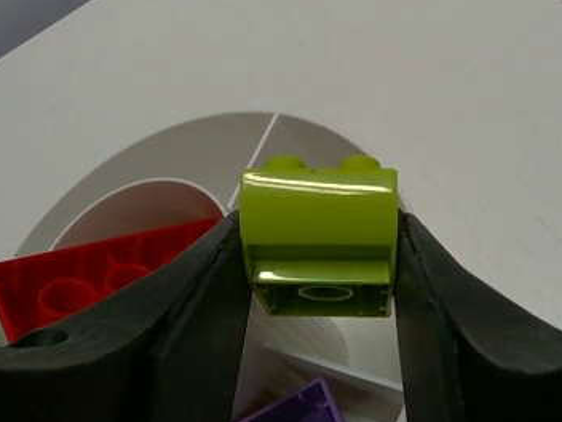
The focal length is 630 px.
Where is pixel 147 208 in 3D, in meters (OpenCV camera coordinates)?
(-0.038, -0.001, 0.187)

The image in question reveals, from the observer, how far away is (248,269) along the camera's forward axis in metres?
0.135

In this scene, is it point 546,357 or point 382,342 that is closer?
point 546,357

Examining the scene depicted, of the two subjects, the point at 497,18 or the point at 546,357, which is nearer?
the point at 546,357

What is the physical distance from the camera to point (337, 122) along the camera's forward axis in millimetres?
326

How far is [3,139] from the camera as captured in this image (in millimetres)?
427

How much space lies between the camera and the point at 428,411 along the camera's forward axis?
92 millimetres

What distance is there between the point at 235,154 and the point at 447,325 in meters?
0.162

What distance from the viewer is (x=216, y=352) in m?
0.115

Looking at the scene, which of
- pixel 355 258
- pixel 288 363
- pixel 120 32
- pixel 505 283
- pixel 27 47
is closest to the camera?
pixel 355 258

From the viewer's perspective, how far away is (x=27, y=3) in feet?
1.656

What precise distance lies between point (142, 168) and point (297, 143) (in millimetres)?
64

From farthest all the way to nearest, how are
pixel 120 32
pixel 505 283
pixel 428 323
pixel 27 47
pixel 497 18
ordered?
pixel 27 47, pixel 120 32, pixel 497 18, pixel 505 283, pixel 428 323

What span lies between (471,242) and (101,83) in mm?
272

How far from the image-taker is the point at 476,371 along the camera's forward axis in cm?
6.1

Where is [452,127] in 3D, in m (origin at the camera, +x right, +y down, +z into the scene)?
(0.084, -0.041, 0.296)

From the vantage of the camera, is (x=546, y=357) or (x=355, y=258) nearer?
(x=546, y=357)

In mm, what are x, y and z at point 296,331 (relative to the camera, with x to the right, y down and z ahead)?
(5, 33, 176)

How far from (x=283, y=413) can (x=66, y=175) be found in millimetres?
260

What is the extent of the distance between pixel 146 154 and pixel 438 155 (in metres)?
0.137

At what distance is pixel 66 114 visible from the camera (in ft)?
1.368

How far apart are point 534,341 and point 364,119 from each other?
0.254 m

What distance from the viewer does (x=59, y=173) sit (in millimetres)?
389
